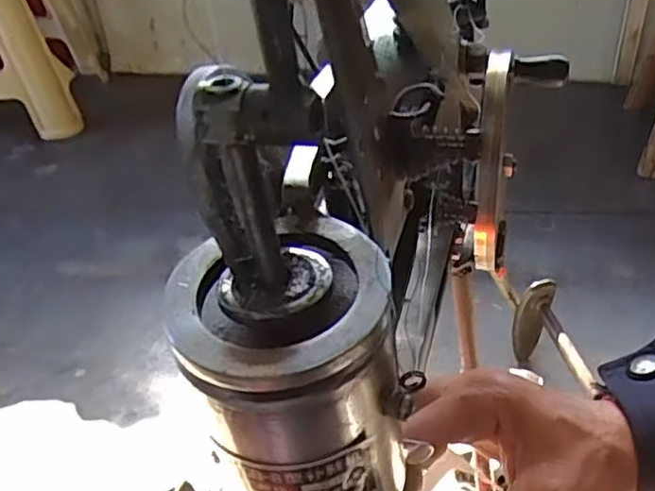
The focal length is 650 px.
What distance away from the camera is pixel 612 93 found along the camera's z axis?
5.110 ft

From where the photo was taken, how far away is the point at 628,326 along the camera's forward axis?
3.111 feet

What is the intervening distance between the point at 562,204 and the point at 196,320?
1.154 metres

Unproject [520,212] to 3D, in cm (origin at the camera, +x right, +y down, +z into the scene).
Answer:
(37.7, -6.4, 121.2)

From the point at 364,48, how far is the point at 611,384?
0.670 feet

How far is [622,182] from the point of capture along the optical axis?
1.247 metres

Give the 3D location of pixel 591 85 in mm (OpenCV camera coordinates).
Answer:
(676, -409, 1589)

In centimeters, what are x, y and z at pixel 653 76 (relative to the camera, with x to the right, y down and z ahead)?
(70.8, -37.1, 132.5)

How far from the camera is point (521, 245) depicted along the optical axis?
1143 mm

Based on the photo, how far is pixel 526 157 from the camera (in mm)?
1297

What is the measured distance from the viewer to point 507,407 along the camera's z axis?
0.260 metres

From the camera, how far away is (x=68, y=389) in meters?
0.961

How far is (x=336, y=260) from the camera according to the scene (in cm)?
18.7

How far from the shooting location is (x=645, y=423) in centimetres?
26.9
